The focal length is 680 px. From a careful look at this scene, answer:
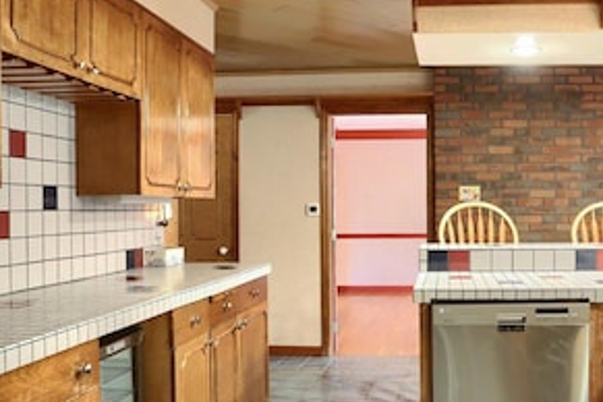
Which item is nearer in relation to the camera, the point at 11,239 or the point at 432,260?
the point at 11,239

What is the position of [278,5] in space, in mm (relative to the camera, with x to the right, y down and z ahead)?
(-106, -1102, 3969)

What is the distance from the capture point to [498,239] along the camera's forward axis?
16.4 feet

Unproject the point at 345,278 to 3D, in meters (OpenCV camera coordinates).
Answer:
(0.64, 1.09, 9.52)

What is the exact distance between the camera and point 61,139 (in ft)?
9.63

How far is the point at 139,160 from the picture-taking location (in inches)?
117

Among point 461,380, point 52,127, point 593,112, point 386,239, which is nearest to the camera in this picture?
point 461,380

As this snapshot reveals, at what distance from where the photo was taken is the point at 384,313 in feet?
24.4

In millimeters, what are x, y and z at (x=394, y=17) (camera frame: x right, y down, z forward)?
(570, -1088, 4061)

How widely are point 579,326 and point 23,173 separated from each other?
2082 mm

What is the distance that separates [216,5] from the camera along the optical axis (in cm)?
401

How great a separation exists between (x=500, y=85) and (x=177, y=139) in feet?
8.98

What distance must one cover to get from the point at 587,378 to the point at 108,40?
2164 millimetres

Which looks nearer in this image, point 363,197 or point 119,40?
point 119,40

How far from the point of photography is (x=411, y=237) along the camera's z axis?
9.32 meters

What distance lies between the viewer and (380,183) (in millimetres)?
9398

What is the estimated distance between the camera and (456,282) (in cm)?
261

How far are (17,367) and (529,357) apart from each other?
1.64 metres

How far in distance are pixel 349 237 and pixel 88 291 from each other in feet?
23.2

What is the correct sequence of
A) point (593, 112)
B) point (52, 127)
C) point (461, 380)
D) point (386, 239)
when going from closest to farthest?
point (461, 380), point (52, 127), point (593, 112), point (386, 239)

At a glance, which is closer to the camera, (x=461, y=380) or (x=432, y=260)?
(x=461, y=380)

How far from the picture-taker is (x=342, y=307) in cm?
811

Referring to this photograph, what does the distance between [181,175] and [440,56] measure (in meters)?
1.60
